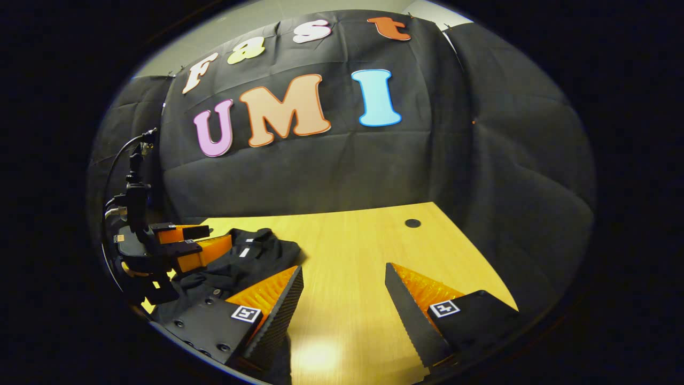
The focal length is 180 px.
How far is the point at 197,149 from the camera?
2.231 feet

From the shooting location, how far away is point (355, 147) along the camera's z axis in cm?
68.2

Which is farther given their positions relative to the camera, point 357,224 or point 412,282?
point 357,224

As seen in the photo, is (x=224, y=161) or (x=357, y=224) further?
(x=224, y=161)

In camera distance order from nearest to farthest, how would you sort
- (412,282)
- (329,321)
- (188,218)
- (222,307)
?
(222,307), (412,282), (329,321), (188,218)

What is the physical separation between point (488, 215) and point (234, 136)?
4.408ft

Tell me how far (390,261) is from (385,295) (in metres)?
0.114

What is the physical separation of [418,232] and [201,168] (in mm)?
1050

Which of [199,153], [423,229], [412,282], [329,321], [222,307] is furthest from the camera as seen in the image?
[199,153]

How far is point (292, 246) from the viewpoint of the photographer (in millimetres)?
489

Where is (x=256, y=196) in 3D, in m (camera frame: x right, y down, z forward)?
(-0.393, -0.070, 0.792)

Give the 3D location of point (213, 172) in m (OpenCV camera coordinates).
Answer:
(-0.643, -0.215, 0.727)

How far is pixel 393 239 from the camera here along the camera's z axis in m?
0.480

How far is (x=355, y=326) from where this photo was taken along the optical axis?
0.240 meters

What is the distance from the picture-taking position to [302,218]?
2.286 feet

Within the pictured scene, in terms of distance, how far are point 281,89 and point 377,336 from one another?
0.940 m

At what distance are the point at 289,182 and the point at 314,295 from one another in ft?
1.901

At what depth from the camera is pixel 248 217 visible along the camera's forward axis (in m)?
0.777

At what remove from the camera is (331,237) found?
541mm

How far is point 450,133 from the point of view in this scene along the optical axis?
62.1cm

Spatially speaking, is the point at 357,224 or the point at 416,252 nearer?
the point at 416,252

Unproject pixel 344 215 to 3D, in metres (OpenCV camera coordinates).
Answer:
(0.027, 0.026, 0.675)

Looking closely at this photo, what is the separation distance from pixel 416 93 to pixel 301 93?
48.4 cm
